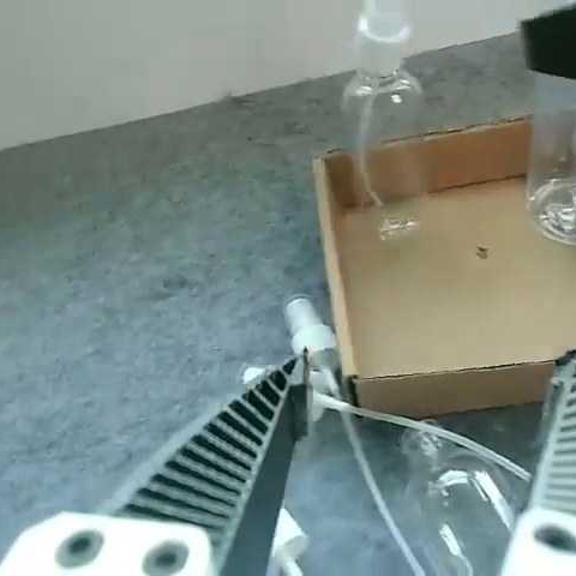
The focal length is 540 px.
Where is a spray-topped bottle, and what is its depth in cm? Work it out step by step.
Position in the image: (383, 102)
Edge pixels: (349, 121), (419, 118)
Apparent size = √((419 - 349)² + (121 - 118)²) = 70 px
True size ≈ 3.5 cm
Depth = focal length · true size / apparent size = 540 · 3.5 / 70 = 27.0 cm
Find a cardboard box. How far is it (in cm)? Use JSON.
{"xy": [457, 315], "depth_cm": 27.8}
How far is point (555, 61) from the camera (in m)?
0.147
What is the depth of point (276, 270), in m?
0.321
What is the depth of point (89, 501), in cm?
24.9
